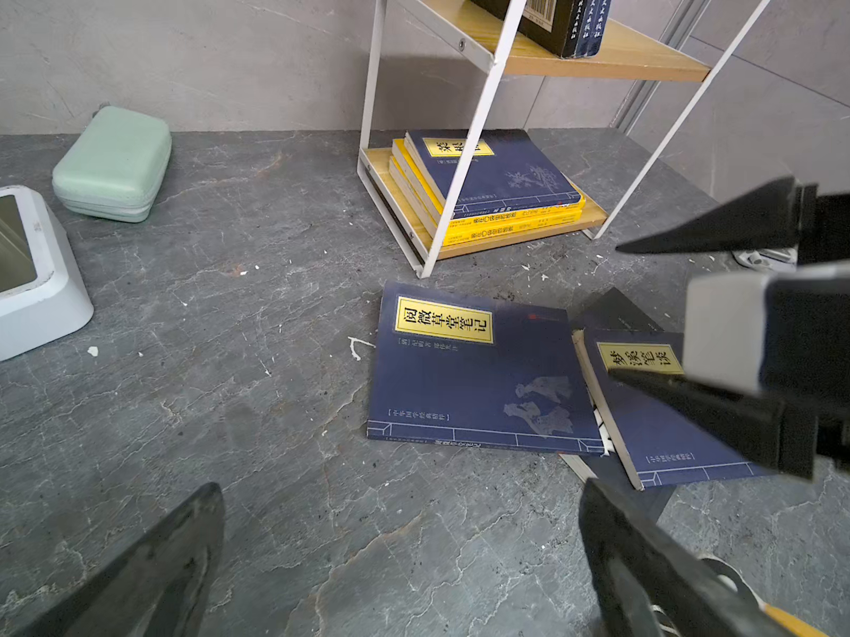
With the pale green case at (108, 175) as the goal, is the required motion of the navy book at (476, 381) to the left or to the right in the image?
Left.

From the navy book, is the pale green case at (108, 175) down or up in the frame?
Up.

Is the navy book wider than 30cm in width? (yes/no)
No.

